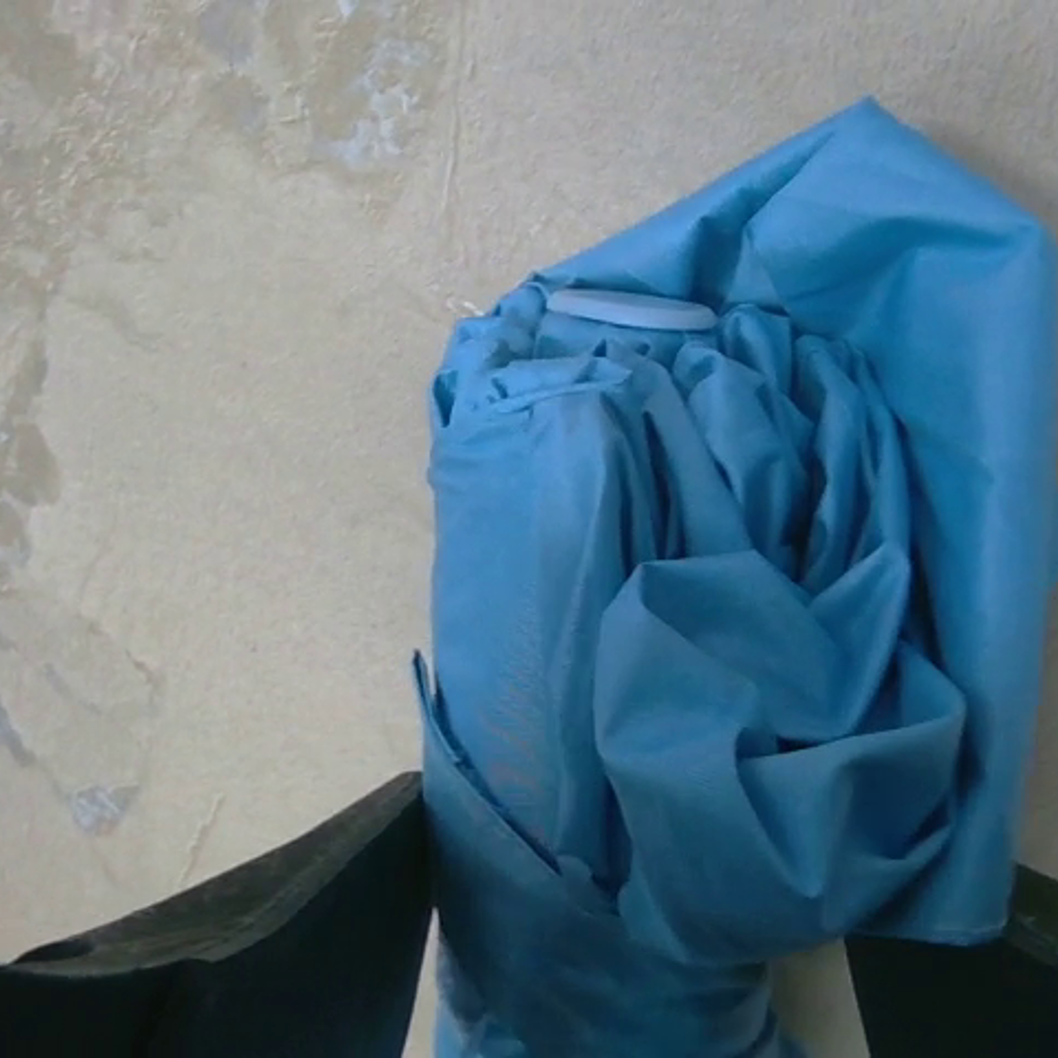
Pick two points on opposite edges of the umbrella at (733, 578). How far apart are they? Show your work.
Real span ~ 6.3 cm
Opposite edges: (434, 581), (1053, 576)
Span in the image = sqrt((1053 - 434)**2 + (581 - 576)**2) = 619 px
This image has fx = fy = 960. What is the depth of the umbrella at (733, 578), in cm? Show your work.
Distance from the camera = focal length * real span / span in the image = 960 * 6.3 / 619 = 9.8 cm
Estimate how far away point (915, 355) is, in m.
0.095
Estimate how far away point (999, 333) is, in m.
0.089
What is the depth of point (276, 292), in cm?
17.3
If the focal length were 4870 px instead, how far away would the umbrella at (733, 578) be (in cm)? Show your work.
Distance from the camera = focal length * real span / span in the image = 4870 * 6.3 / 619 = 49.6 cm
